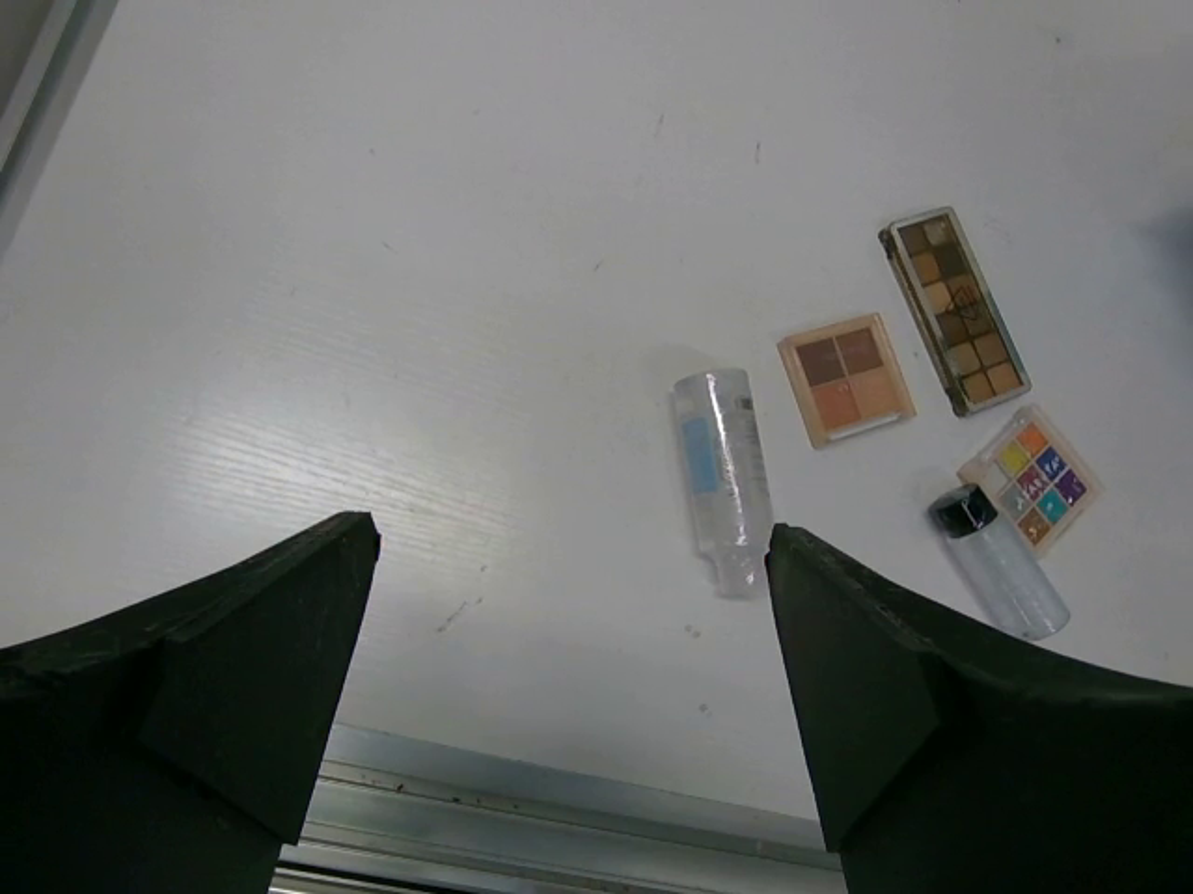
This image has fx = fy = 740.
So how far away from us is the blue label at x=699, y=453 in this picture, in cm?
Roughly 38.6 cm.
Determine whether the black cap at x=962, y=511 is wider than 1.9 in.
No.
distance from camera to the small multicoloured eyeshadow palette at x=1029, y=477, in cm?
Roughly 45.0 cm.
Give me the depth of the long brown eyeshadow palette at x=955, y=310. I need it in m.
Roughly 0.456 m.
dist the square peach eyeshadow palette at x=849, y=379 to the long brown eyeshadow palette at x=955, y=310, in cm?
Roughly 9.1 cm.
